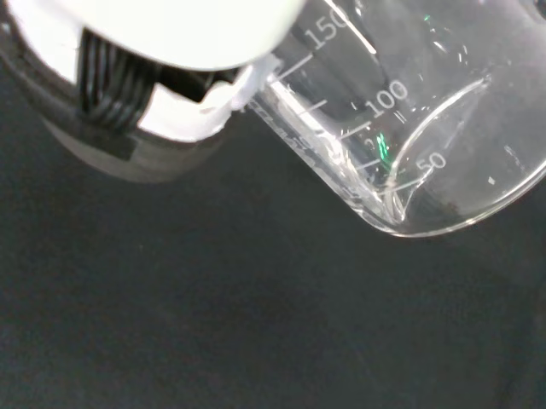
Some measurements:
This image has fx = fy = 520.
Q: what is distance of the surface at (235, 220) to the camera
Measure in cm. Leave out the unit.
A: 24.2
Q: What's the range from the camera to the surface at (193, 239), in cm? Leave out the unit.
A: 23.5
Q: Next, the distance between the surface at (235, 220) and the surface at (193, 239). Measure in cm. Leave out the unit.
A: 2.2
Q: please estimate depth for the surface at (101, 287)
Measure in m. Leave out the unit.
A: 0.221
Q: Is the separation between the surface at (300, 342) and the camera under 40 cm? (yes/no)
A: Yes.
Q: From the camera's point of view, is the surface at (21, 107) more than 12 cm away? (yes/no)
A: Yes.
